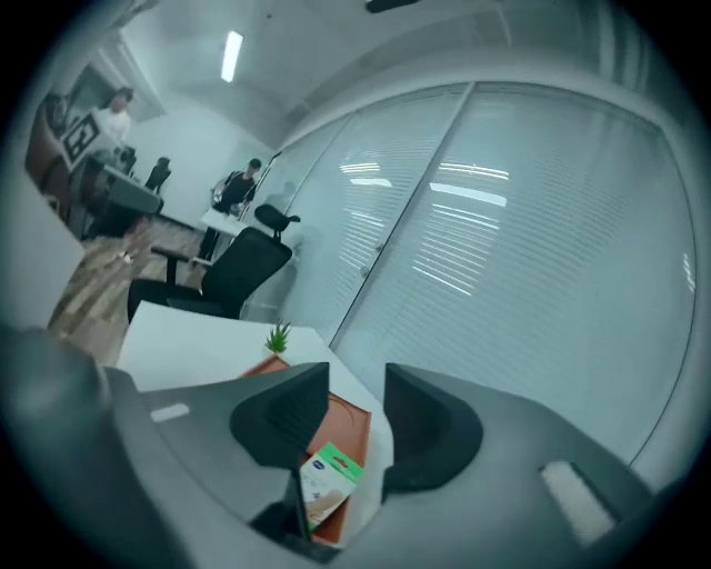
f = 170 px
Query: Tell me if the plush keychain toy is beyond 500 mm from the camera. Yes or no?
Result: I don't see the plush keychain toy anywhere in the frame.
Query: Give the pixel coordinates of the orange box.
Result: <347, 425>
